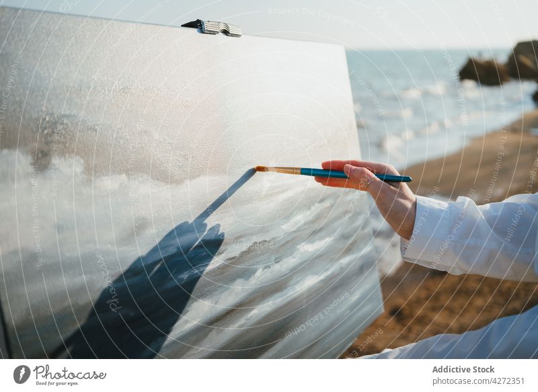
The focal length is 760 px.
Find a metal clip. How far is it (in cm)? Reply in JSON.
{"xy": [214, 27], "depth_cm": 100.6}
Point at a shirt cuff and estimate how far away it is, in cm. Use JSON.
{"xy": [427, 232], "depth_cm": 100.0}
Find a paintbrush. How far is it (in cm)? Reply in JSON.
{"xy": [329, 173], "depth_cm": 103.7}
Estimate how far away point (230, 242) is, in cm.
102.6
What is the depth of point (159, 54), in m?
0.943
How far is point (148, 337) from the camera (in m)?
0.935
